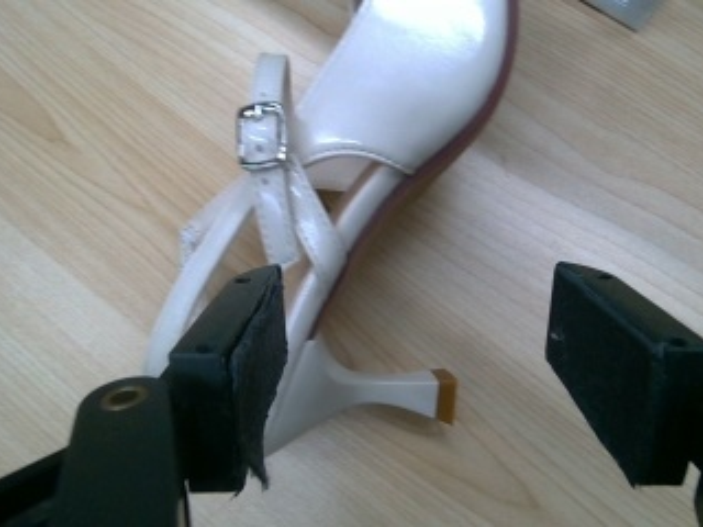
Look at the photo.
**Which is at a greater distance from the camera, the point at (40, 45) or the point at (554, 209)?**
The point at (40, 45)

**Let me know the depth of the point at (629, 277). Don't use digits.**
Seven inches

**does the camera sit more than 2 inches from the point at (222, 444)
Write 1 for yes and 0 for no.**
1

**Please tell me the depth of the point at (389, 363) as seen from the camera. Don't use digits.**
Seven inches

